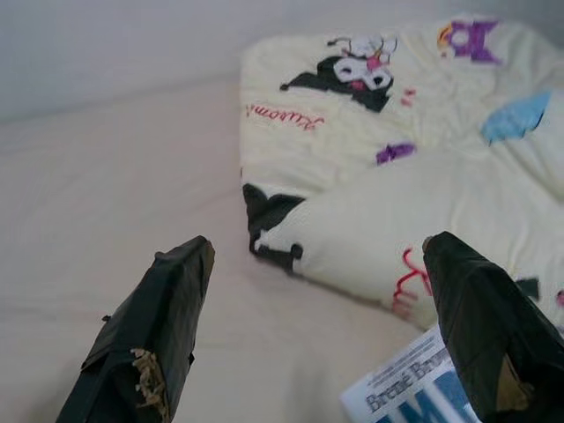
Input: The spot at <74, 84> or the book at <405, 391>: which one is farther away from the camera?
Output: The spot at <74, 84>
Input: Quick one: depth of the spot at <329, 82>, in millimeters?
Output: 654 mm
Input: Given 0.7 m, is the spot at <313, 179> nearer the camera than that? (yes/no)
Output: Yes
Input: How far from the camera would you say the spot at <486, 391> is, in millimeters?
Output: 72 mm
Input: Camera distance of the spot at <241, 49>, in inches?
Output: 32.2 in
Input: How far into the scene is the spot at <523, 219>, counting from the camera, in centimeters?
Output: 32.4 cm
